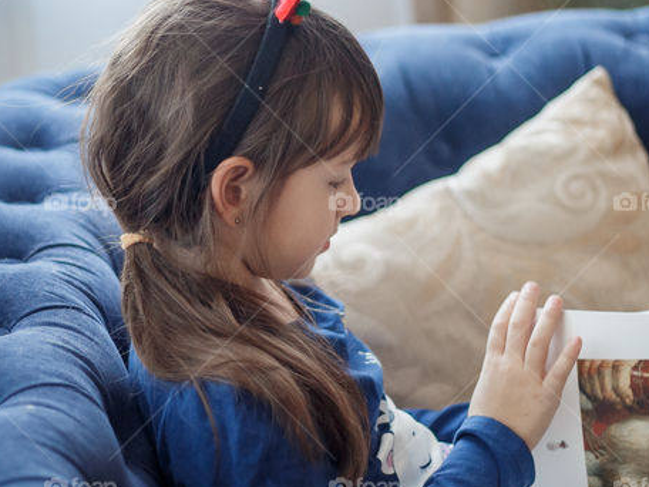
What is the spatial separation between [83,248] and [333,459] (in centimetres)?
37

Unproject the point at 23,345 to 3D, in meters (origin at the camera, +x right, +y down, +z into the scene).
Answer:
(-0.24, 0.08, 0.99)

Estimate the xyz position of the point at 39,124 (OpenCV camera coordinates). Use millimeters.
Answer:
(-339, -141, 1447)

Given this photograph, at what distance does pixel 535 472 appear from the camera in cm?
111

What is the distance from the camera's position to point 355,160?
3.52 feet

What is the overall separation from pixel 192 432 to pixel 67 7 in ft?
3.69

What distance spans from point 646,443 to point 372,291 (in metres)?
0.38

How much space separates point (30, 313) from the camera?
41.8 inches

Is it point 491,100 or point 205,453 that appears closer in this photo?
point 205,453

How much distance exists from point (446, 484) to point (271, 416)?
0.63 feet

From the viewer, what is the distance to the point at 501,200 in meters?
1.44

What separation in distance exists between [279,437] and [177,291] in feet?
0.53

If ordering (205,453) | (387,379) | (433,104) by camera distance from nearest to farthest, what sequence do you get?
(205,453), (387,379), (433,104)

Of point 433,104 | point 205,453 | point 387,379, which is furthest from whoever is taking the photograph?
point 433,104

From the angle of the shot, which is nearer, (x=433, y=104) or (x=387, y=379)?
(x=387, y=379)

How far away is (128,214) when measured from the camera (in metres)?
1.05

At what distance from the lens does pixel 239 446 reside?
954mm

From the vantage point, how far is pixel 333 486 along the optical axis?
3.32 ft

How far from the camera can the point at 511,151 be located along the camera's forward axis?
1476 mm

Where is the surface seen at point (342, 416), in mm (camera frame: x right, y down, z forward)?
(15, 145, 1025)

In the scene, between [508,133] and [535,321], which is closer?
[535,321]

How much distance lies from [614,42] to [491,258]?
438 mm

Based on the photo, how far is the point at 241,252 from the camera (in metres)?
1.07
